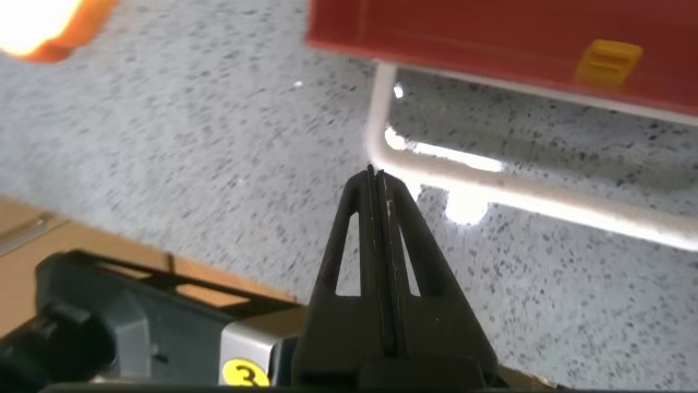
whether the white handle at column 377, row 128 is farther from the viewer than the point at column 390, row 276
(A) Yes (B) No
(A) Yes

If I'm looking through this camera, how far away is the point at column 478, row 260?
(A) 8 inches (B) 16 inches
(A) 8 inches

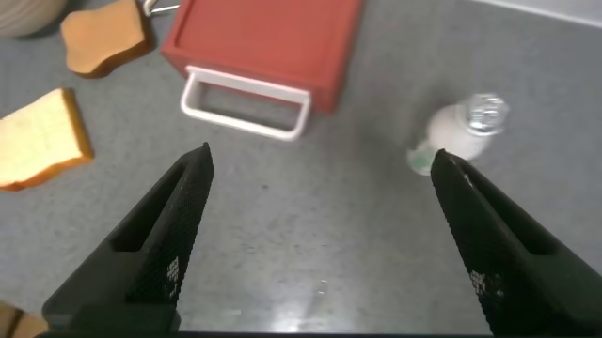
If I'm looking through this camera, how far away is the drawer at column 268, row 38?
(A) 2 inches (B) 3 inches (C) 6 inches (D) 13 inches
(D) 13 inches

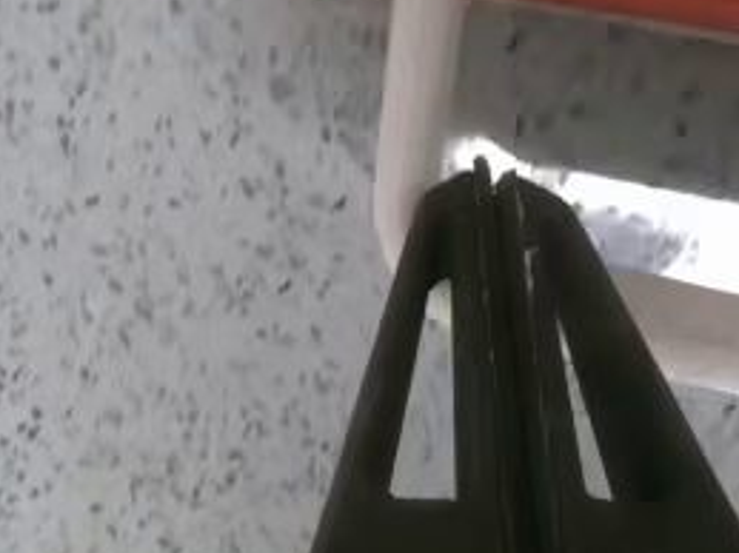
If I'm looking through this camera, how far away is the point at column 306, row 448?
(A) 15 inches (B) 8 inches (C) 30 inches (D) 4 inches
(B) 8 inches

